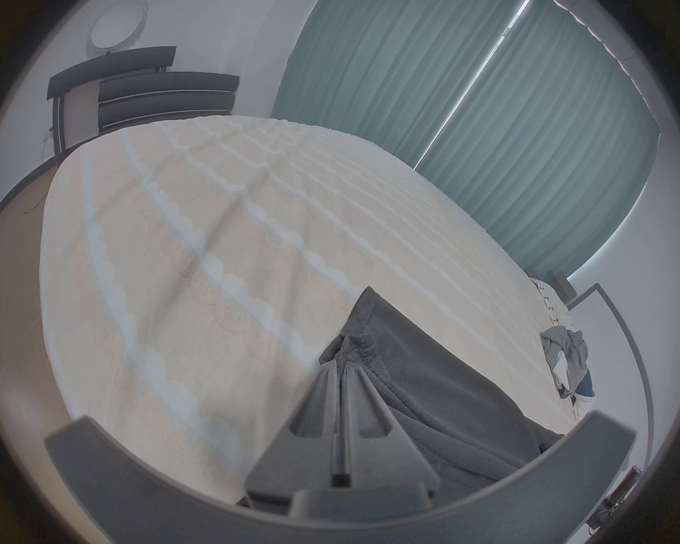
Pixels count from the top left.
Q: Compute the norm of the vector from the surface at [181, 295] to the surface at [204, 232]. Round it. Spell it out.
A: Six centimetres
Q: Please verify whether the lens is less than 7.6 centimetres from the surface at [204, 232]. (Y/N)
A: N
Q: Relative to the camera, is the surface at [466, 384] nearer than the surface at [392, 233]? (Y/N)
A: Y
Q: What is the depth value of the surface at [343, 118]? Round it. Spell it out.
A: One hundred thirty-two centimetres
